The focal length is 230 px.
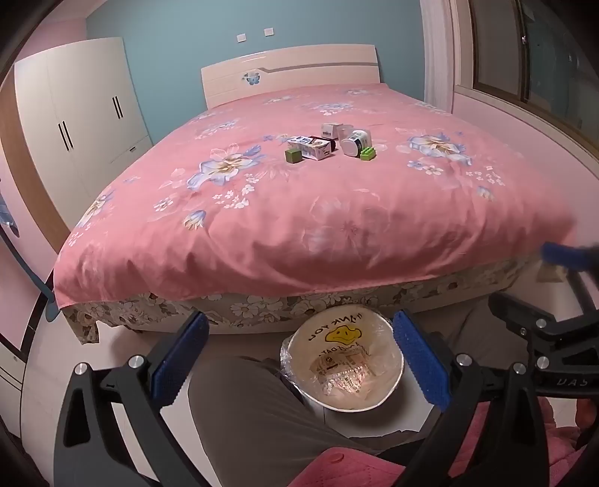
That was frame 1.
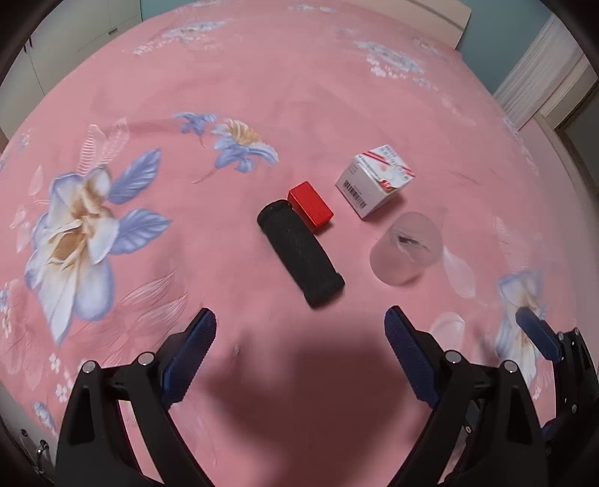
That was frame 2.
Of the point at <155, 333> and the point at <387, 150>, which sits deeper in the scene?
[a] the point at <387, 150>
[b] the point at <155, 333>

a

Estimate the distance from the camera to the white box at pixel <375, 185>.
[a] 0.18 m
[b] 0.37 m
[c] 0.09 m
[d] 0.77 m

a

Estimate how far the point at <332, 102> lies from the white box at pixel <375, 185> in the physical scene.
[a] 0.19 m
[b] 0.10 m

a

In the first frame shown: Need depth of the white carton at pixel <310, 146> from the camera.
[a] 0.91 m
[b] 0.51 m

b

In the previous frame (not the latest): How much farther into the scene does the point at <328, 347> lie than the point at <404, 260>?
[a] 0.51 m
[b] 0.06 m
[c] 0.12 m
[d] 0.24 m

d

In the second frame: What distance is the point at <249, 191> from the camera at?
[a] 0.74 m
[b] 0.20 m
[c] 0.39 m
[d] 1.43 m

b

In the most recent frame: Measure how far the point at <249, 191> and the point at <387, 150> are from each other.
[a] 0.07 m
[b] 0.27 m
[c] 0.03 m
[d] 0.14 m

d

